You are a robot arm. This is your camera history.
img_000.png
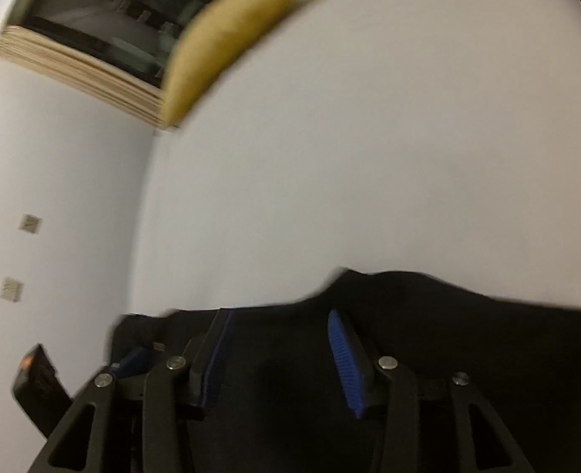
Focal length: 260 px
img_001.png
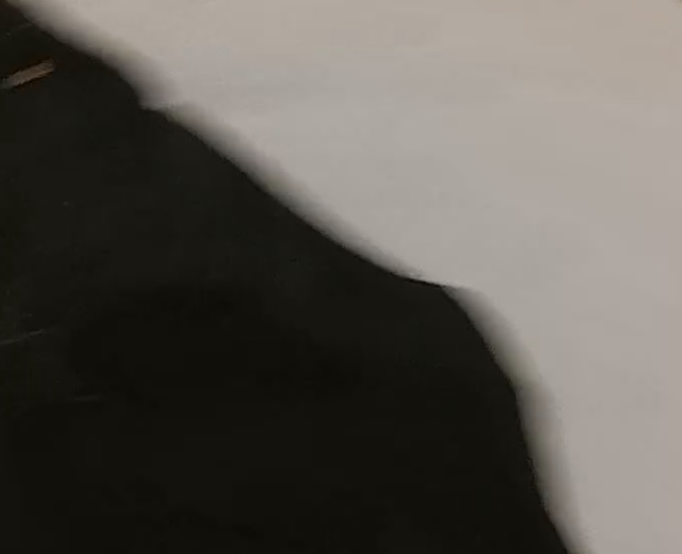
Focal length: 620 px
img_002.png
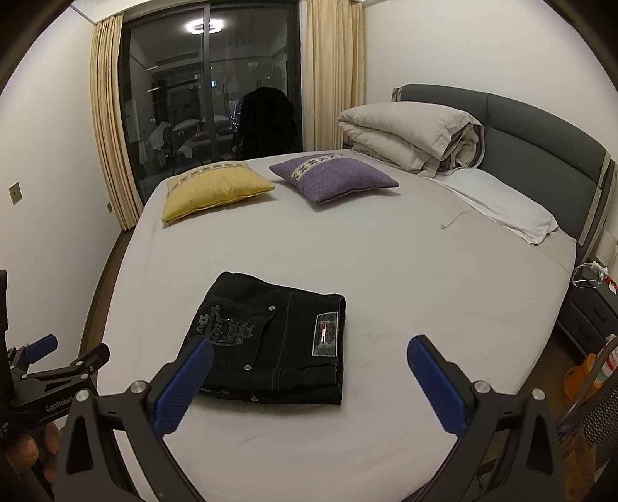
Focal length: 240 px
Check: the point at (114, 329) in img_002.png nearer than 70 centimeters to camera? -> yes
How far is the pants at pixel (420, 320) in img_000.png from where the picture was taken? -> roughly 9.4 centimeters
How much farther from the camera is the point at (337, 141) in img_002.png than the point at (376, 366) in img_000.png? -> 235.7 centimeters
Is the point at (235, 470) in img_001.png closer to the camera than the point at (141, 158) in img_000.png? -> yes
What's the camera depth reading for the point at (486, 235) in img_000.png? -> roughly 9.8 centimeters
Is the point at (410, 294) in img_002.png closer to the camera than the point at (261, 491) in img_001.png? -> no
